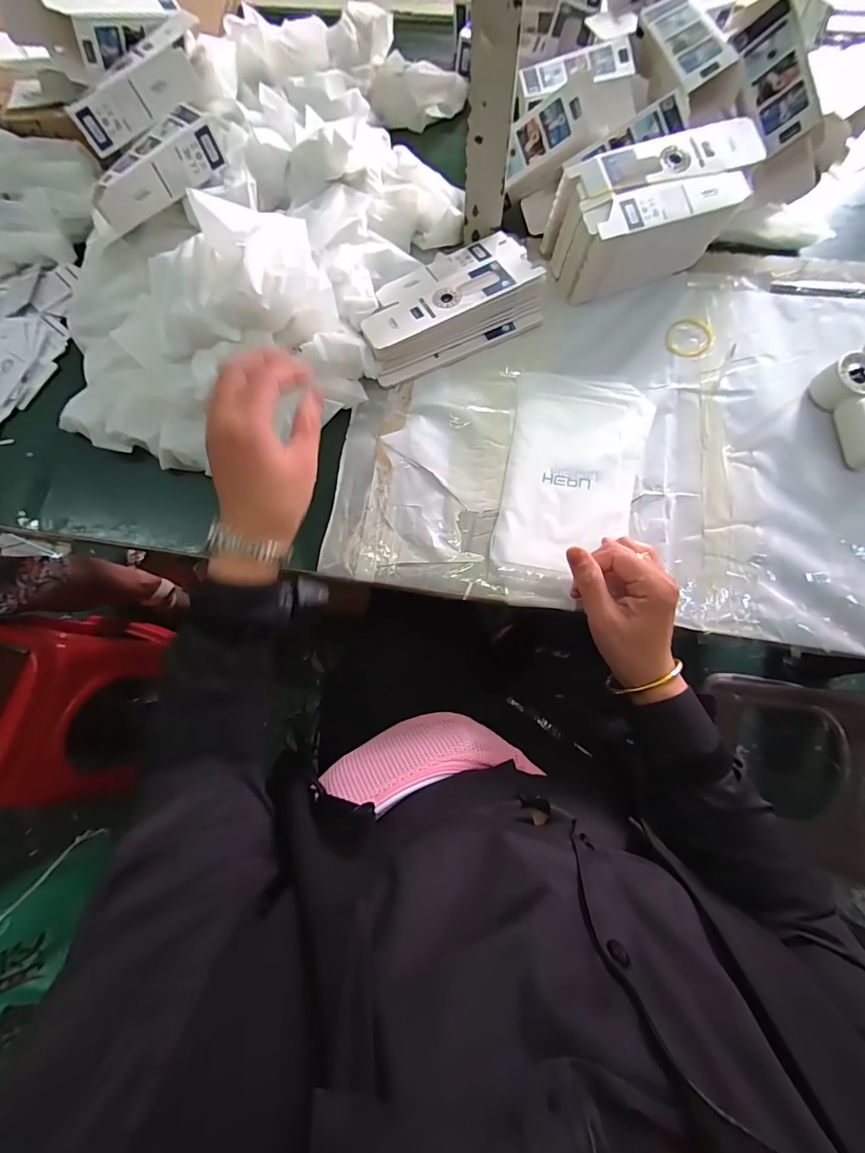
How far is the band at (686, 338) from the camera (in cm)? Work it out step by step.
Opposite edges: (665, 338), (713, 338)
True size ≈ 5.3 cm
Apparent size = 713 - 665 = 48 px
Focal length ≈ 440 px
Depth = focal length × true size / apparent size = 440 × 5.3 / 48 = 48.6 cm
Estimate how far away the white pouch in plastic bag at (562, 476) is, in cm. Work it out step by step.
Opposite edges: (591, 380), (556, 580)
True size ≈ 20.5 cm
Apparent size = √((591 - 556)² + (580 - 380)²) = 203 px
Depth = focal length × true size / apparent size = 440 × 20.5 / 203 = 44.4 cm
